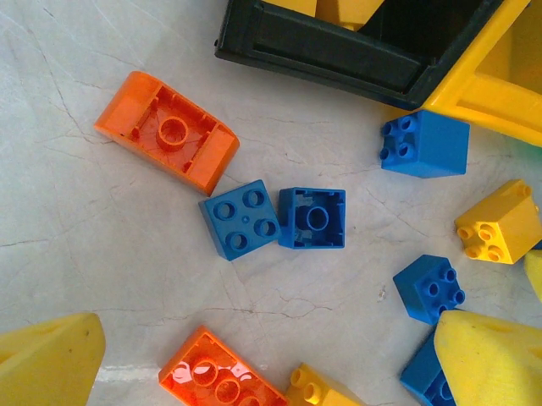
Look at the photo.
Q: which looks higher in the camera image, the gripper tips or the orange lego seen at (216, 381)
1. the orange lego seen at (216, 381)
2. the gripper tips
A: 2. the gripper tips
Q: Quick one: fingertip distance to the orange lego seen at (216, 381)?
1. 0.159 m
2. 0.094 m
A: 2. 0.094 m
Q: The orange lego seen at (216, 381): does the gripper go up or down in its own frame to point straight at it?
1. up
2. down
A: 2. down
